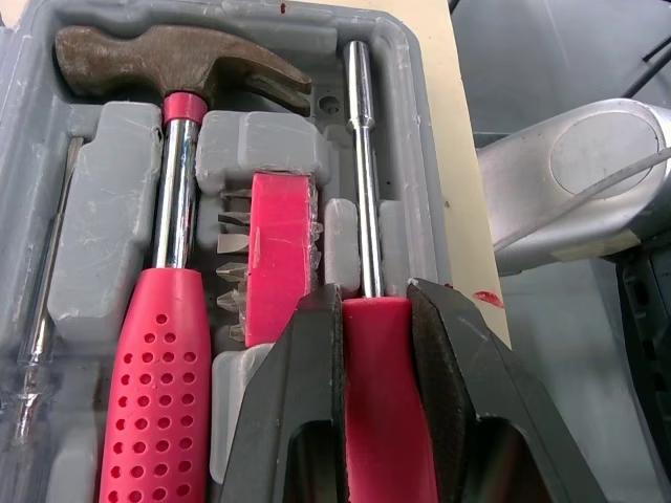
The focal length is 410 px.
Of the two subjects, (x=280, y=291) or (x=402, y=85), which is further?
(x=402, y=85)

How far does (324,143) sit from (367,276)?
0.147 ft

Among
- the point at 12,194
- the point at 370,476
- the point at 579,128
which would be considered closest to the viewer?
the point at 370,476

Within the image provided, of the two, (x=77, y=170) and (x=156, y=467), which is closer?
(x=156, y=467)

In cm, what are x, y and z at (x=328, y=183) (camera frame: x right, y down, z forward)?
(-0.3, -2.1, 12.5)

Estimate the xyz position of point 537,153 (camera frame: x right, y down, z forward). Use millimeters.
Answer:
(124, -63, 259)

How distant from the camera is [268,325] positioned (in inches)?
3.98

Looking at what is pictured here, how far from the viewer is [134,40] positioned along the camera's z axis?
0.403 feet

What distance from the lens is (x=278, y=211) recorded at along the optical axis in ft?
0.365

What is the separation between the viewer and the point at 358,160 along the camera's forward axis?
123mm

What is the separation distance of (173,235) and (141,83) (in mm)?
52

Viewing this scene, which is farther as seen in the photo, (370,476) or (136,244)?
(136,244)

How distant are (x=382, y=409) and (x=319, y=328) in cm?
2.3

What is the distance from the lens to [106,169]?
0.364 ft

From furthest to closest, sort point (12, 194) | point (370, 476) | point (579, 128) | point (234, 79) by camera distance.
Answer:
point (579, 128) → point (234, 79) → point (12, 194) → point (370, 476)

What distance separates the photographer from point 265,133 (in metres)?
0.119

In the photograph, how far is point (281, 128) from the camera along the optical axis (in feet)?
0.393

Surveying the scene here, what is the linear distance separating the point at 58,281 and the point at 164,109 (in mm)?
56

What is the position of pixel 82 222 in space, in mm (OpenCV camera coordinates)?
(-66, -8, 105)

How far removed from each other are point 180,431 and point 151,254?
45 millimetres

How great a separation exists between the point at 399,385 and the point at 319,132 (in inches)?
2.96

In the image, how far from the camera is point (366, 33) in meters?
0.134

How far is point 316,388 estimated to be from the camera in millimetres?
64
